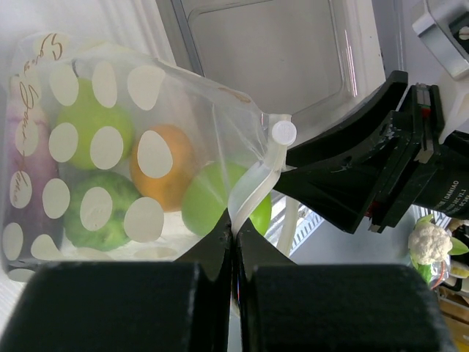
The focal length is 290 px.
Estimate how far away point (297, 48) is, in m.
0.463
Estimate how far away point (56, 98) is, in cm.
26.0
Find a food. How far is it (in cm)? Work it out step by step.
Pixel: (102, 213)
Opposite edges: (92, 247), (111, 172)
Size in pixels = sqrt((111 - 92)**2 + (247 - 172)**2) = 77 px
Actual size ~ 6.6 cm
Distance = focal length * actual size / size in pixels = 290 * 6.6 / 77 = 24.9 cm
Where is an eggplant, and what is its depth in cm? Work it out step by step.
Pixel: (26, 176)
Opposite edges: (31, 90), (31, 269)
Size in pixels = 269 - 90 = 179 px
Actual size ~ 17.0 cm
Distance = focal length * actual size / size in pixels = 290 * 17.0 / 179 = 27.5 cm
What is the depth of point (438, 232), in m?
0.754
